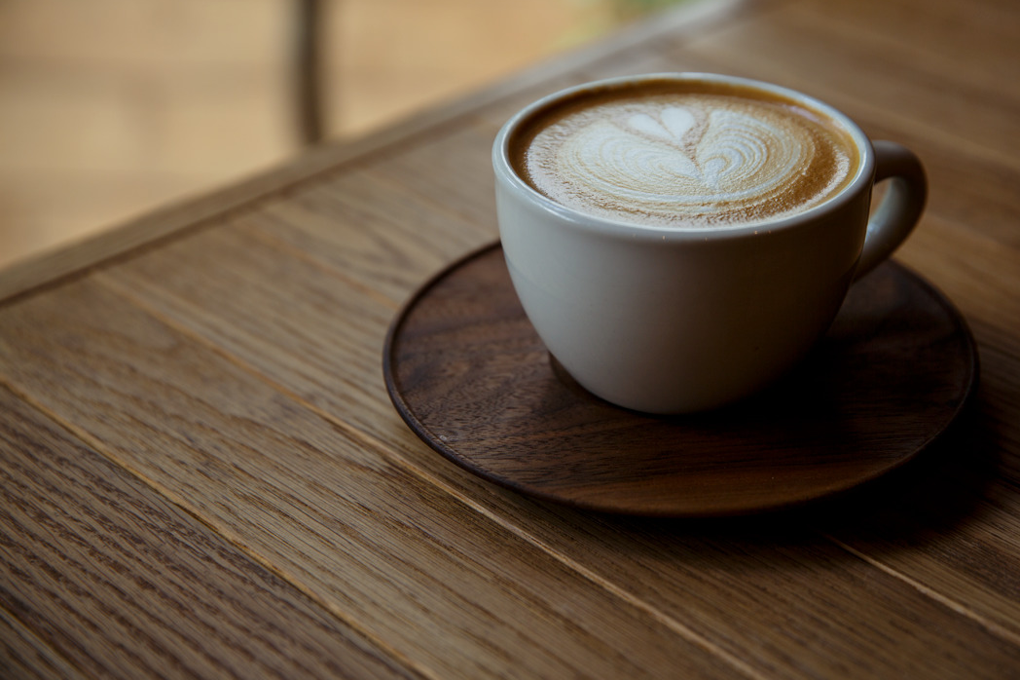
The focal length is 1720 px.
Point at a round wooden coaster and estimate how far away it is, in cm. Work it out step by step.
Position in the image: (677, 458)
Edge pixels: (392, 397), (958, 406)
Apparent span = √((958 − 392)² + (406 − 397)²) = 566 px
Actual span ≈ 14.7 cm
Distance from the camera = focal length × actual span / apparent span = 1720 × 14.7 / 566 = 44.7 cm
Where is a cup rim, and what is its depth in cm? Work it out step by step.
Position in the image: (681, 233)
Edge pixels: (491, 159), (874, 163)
Apparent span = √((874 − 491)² + (163 − 159)²) = 383 px
Actual span ≈ 9.6 cm
Distance from the camera = focal length × actual span / apparent span = 1720 × 9.6 / 383 = 43.1 cm
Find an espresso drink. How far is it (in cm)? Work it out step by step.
Position in the image: (683, 154)
Edge pixels: (510, 150), (856, 159)
Apparent span = √((856 − 510)² + (159 − 150)²) = 346 px
Actual span ≈ 9.2 cm
Distance from the camera = focal length × actual span / apparent span = 1720 × 9.2 / 346 = 45.7 cm
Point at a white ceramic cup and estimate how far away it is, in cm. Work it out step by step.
Position in the image: (696, 274)
Edge pixels: (521, 301), (906, 235)
Apparent span = √((906 − 521)² + (301 − 235)²) = 391 px
Actual span ≈ 9.7 cm
Distance from the camera = focal length × actual span / apparent span = 1720 × 9.7 / 391 = 42.7 cm
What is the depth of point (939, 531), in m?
0.423
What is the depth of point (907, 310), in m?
0.488
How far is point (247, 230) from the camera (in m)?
0.555
